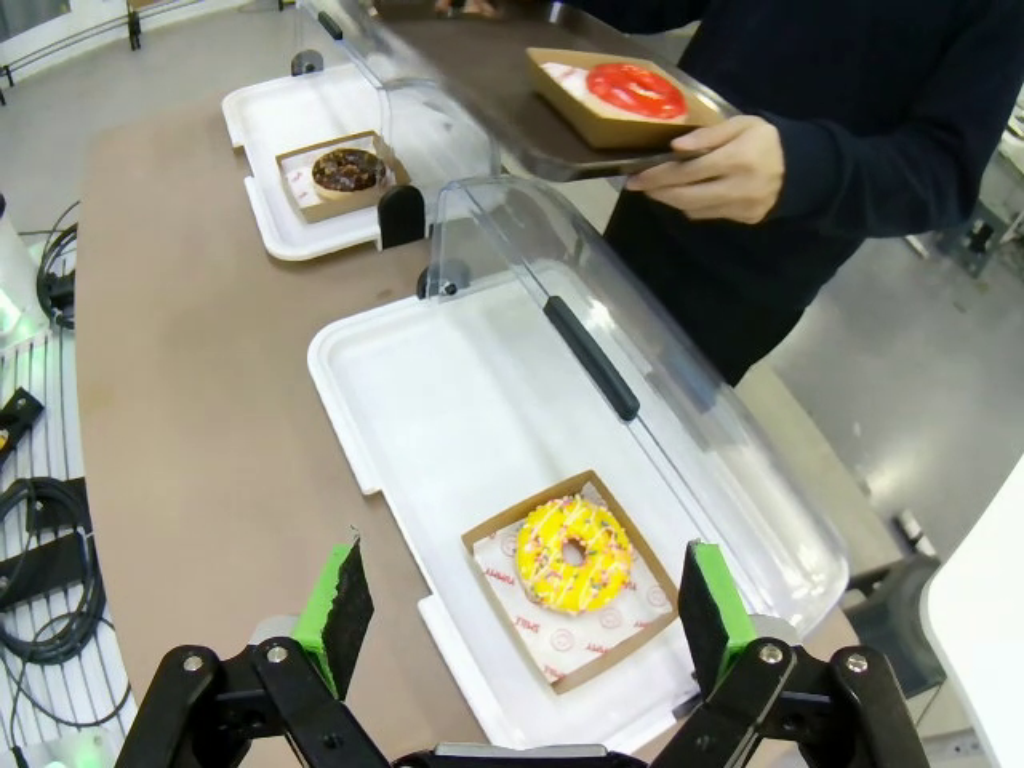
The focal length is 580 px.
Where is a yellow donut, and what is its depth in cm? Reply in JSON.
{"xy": [567, 588], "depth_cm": 42.5}
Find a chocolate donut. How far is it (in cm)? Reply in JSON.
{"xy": [343, 168], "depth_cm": 67.1}
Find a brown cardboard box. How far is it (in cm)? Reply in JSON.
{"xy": [645, 136], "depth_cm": 37.6}
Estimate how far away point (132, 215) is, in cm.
63.6
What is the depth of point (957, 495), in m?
1.688
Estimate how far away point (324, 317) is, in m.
0.579
